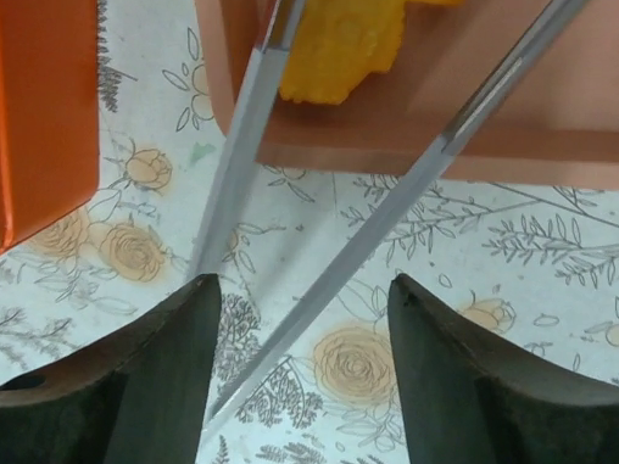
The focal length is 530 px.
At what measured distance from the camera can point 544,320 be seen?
0.640 feet

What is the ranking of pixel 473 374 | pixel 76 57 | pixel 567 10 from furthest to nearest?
pixel 76 57, pixel 567 10, pixel 473 374

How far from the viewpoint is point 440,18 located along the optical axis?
5.73 inches

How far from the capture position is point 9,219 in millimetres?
164

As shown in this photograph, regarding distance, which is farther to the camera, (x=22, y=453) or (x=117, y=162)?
(x=117, y=162)

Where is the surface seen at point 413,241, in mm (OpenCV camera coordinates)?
(38, 3, 192)

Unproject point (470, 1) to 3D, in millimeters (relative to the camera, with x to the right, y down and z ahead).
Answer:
(44, -63, 142)

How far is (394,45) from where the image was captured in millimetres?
142

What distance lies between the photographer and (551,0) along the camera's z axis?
0.448 feet

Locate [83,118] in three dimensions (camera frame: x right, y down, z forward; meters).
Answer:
(-0.082, -0.041, 0.189)

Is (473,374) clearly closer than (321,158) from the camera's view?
Yes

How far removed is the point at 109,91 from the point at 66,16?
0.107 feet

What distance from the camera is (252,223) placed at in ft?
0.667

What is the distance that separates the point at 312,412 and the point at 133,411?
0.168 m

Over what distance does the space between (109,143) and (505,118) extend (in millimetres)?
143

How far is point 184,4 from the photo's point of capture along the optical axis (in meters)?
0.174

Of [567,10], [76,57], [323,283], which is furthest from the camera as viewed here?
[323,283]

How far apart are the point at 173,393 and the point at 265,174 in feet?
0.347

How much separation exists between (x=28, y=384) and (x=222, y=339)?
157mm

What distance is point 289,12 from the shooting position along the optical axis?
0.416 feet

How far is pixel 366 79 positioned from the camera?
0.516ft

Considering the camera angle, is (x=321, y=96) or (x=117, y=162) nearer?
(x=321, y=96)

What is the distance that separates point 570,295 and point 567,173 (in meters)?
0.070
